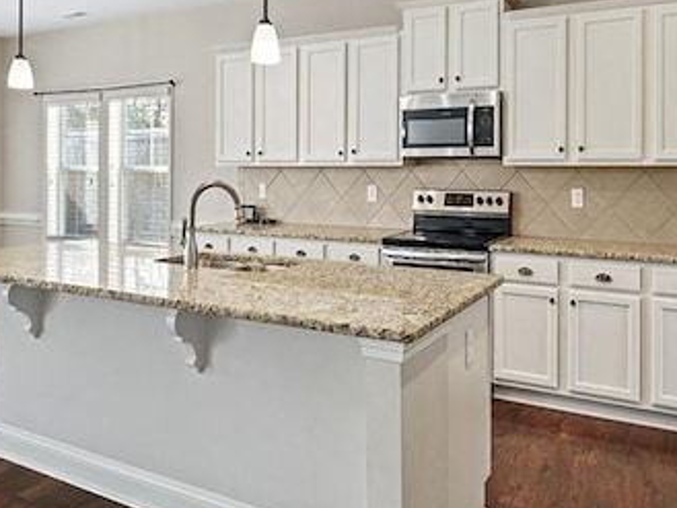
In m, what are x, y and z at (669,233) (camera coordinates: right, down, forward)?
(2.00, -0.13, 3.55)

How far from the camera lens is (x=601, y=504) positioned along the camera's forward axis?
259 centimetres

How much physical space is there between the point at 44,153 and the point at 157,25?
197cm

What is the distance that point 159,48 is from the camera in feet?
18.3

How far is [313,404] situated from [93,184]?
4.88 metres

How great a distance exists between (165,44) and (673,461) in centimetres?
507

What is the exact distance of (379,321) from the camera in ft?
5.39

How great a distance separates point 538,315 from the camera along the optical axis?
11.3ft

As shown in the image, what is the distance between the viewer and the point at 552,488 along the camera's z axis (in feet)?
8.94

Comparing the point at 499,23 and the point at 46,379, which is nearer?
the point at 46,379

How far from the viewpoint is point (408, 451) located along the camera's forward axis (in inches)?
69.3

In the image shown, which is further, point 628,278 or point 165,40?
point 165,40

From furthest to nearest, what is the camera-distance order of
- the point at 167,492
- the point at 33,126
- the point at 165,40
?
the point at 33,126 > the point at 165,40 > the point at 167,492

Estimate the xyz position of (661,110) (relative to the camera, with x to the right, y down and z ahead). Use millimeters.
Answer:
(1824, -816, 3235)

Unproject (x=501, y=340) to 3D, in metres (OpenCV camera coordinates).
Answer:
(0.96, 0.48, 3.58)

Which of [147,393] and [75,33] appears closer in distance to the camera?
[147,393]

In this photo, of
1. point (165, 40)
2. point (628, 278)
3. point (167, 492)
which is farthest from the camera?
point (165, 40)

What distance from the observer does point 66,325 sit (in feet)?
8.93

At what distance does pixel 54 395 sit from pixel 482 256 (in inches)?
89.7

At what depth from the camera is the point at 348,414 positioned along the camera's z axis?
6.73 ft

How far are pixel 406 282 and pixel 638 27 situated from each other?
87.8 inches

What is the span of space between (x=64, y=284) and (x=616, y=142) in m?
2.93

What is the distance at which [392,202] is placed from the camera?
449 cm
